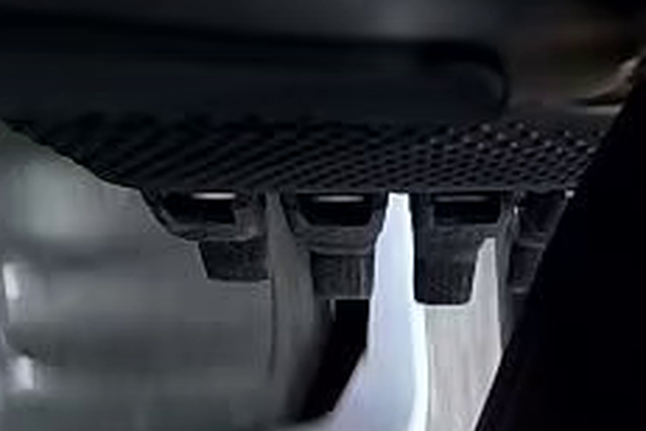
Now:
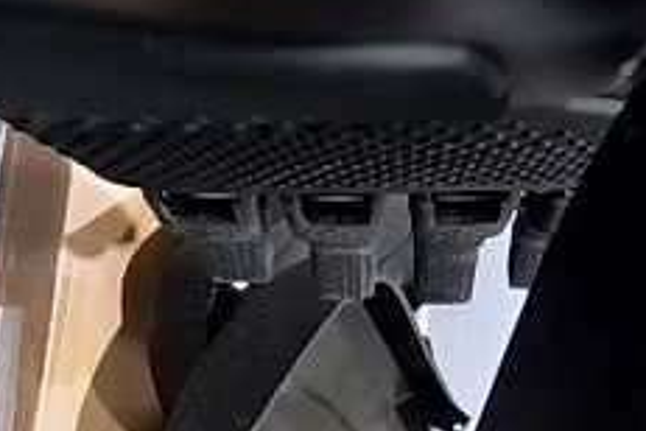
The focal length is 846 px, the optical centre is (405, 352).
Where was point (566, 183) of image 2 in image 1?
on the gripper
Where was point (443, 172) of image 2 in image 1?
on the gripper
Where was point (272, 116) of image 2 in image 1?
on the gripper
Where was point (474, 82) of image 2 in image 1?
on the gripper
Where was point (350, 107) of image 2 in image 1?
on the gripper
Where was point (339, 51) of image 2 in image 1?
on the gripper
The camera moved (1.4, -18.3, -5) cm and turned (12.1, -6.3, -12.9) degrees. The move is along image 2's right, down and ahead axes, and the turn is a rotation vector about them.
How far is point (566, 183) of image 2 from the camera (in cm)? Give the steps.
In image 1: it moves with the camera, so can't triangulate
Estimated depth ≈ 10.7 cm
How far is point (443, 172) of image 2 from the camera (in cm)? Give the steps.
In image 1: it moves with the camera, so can't triangulate
Estimated depth ≈ 10.1 cm
